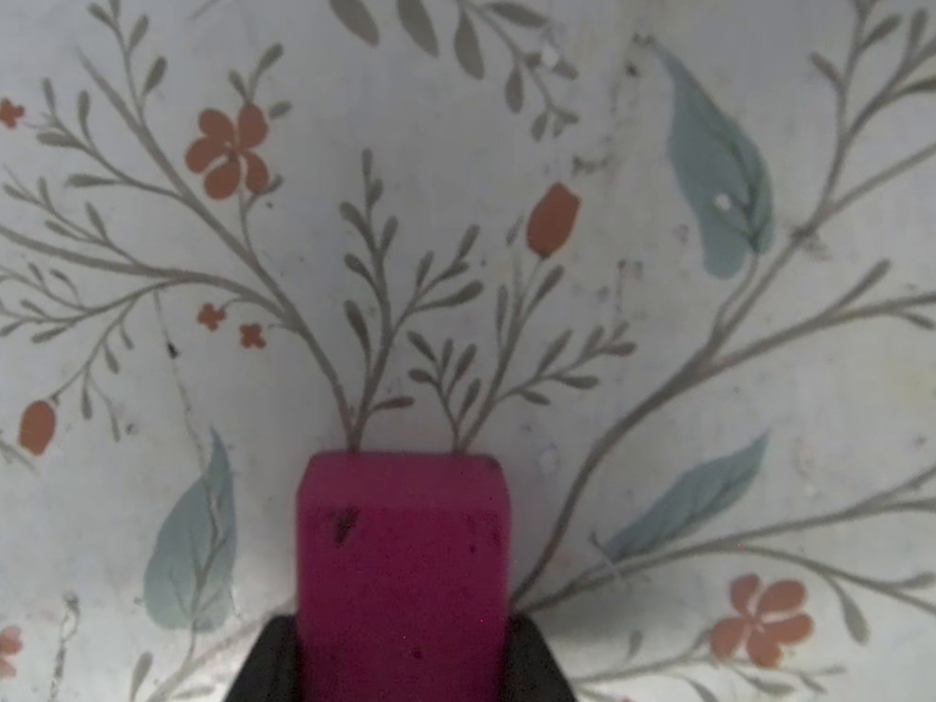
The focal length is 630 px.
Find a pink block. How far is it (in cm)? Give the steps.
Location: (402, 520)
Endpoints: (301, 660), (501, 661)
Apparent span = √((501 - 301)² + (661 - 660)²) = 200 px
Real span ≈ 2.7 cm
Depth = focal length · real span / apparent span = 630 · 2.7 / 200 = 8.5 cm
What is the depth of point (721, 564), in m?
0.099
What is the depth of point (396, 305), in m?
0.095
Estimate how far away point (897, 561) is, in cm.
9.8
